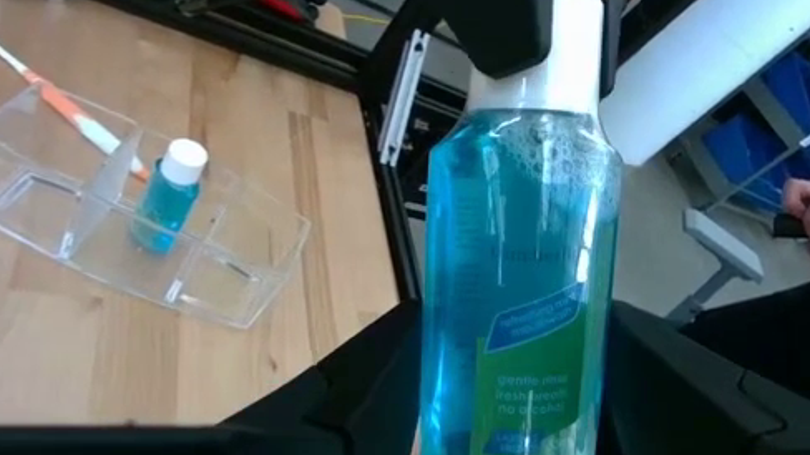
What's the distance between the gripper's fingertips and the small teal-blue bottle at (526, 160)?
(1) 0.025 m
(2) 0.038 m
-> 2
